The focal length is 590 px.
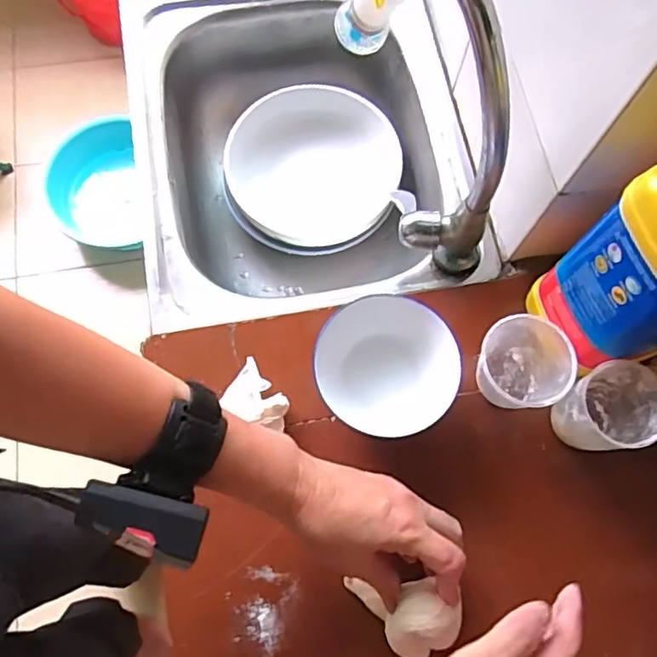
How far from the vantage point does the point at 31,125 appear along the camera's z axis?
5.117ft

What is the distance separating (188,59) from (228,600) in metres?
0.561

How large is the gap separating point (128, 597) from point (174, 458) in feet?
3.062

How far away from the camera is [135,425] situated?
13.10 inches

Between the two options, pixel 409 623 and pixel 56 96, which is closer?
pixel 409 623

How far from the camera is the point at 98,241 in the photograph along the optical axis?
1.293 metres

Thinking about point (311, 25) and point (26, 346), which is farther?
point (311, 25)

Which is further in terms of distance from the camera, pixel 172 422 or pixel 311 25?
pixel 311 25

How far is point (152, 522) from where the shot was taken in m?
0.326

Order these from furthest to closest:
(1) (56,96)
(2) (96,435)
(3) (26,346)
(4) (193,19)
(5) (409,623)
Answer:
1. (1) (56,96)
2. (4) (193,19)
3. (5) (409,623)
4. (2) (96,435)
5. (3) (26,346)

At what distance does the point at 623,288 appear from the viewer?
0.377 m

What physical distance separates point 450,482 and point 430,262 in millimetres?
203

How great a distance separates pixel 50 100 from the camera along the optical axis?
1550mm

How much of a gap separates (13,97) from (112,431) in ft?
5.137

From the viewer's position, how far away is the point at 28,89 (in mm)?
1557

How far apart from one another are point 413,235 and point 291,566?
0.288 meters

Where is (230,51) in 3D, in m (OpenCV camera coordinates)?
(-0.114, -0.320, 0.680)

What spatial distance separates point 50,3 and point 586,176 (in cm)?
170.7

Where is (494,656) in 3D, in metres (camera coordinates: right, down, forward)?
(0.093, 0.183, 0.328)

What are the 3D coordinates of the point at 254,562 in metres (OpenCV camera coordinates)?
(-0.056, 0.178, 0.447)

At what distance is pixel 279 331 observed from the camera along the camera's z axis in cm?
50.3

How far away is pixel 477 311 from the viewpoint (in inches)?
20.91

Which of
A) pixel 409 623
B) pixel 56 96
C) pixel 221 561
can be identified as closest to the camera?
pixel 409 623
